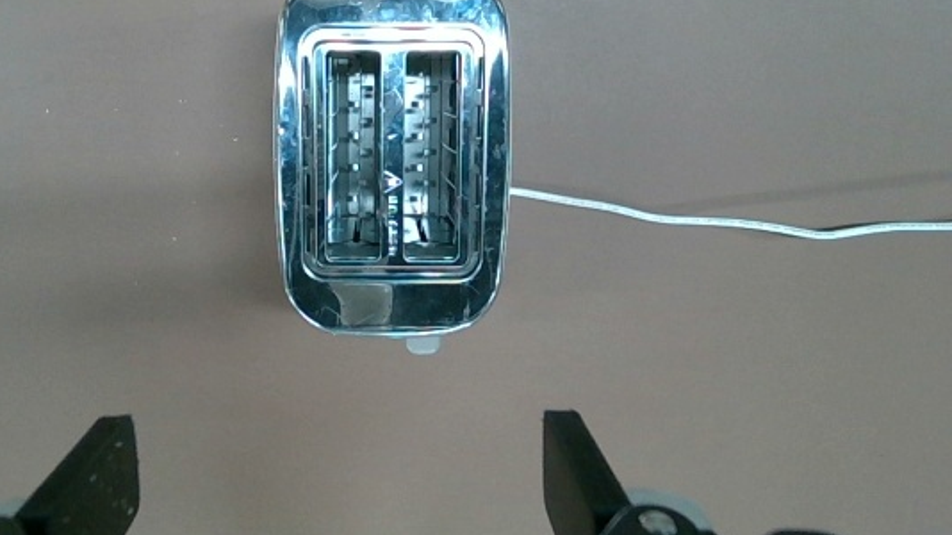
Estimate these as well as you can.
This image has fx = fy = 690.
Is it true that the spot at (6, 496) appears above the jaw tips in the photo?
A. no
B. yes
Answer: A
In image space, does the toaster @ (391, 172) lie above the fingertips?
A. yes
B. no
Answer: A
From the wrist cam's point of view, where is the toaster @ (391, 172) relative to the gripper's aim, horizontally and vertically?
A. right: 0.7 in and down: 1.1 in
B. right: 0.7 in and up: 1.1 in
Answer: B
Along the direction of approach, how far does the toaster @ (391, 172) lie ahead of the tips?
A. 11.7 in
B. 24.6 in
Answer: A
